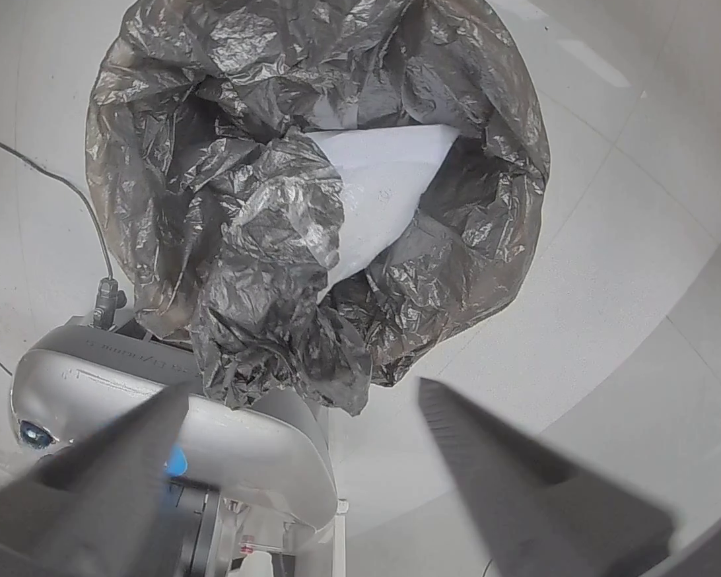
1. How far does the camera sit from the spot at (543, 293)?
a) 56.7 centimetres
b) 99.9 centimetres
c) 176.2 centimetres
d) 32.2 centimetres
a)
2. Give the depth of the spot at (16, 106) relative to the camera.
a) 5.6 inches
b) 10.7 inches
b)
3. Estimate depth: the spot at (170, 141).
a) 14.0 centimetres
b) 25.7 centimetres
a)
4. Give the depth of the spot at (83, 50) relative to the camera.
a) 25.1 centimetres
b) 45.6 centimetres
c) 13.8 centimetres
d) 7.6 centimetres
a)
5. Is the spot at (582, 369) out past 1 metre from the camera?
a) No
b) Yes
a)
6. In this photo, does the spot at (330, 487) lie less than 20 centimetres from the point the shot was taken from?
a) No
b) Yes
a)
